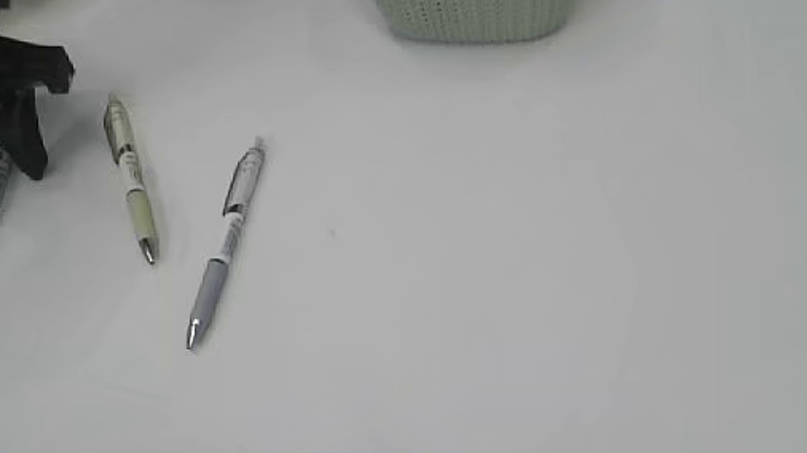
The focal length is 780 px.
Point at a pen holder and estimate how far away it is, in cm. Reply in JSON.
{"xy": [428, 5], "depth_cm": 48.1}
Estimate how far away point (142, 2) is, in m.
0.592
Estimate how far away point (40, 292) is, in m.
0.479
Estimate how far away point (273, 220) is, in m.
0.473
